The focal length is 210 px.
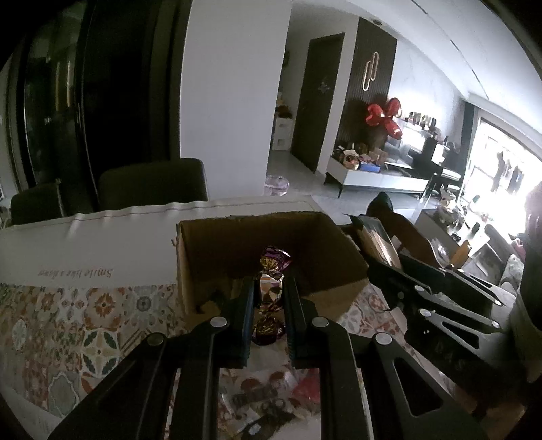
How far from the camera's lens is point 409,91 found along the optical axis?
195.0 cm

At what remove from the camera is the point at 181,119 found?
1.032 meters

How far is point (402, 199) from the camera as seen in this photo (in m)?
2.728

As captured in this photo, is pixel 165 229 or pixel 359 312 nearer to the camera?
pixel 359 312

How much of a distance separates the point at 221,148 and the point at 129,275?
3.559ft

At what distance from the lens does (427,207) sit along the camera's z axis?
9.083 feet

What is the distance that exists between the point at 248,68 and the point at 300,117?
228.4 cm

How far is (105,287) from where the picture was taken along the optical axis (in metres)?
0.318

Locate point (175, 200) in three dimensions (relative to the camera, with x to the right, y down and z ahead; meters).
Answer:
(-0.285, -0.093, 0.594)

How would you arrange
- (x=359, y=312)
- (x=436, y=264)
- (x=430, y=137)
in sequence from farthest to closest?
(x=430, y=137)
(x=436, y=264)
(x=359, y=312)

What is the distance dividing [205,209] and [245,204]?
4.77 inches

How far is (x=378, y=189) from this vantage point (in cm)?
246.5

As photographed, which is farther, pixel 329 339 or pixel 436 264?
pixel 436 264

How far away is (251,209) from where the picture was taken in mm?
601

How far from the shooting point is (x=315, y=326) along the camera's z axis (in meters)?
0.074

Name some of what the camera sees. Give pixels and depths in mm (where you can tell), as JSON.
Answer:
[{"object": "white strip", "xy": [101, 244], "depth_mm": 400}, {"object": "tablecloth", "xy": [84, 321]}, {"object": "purple-and-gold wrapped candy", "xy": [272, 264], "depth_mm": 125}, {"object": "open cardboard box", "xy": [338, 298], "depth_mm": 239}]

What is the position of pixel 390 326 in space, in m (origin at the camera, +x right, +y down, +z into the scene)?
(0.248, 0.196, 0.338)

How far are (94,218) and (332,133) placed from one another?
2537 millimetres
